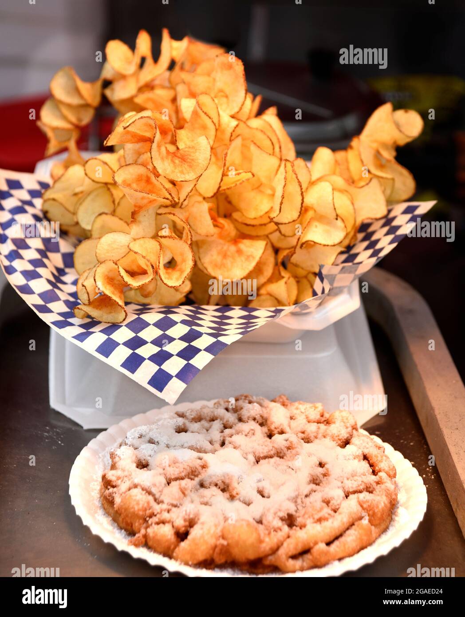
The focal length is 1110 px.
How much does the funnel cake measure along its longest side? Answer in centimeters. Leave out the unit.
18.1

What's the physical length of the white styrofoam container at (226, 374)? Answer in centimeters. Leave out the unit.
23.8

which is deeper the pile of potato chips or the funnel cake
pile of potato chips

Estimate the actual length of the white paper plate. Answer in centimeters. Leave out the unit.
21.8

What's the pile of potato chips's width? Answer in centimeters. Leave out the unit.
26.1

how far is it the funnel cake at (251, 485) to the white paper plate at (119, 539)
Answer in centimeters. Leave out the unit.
8.8

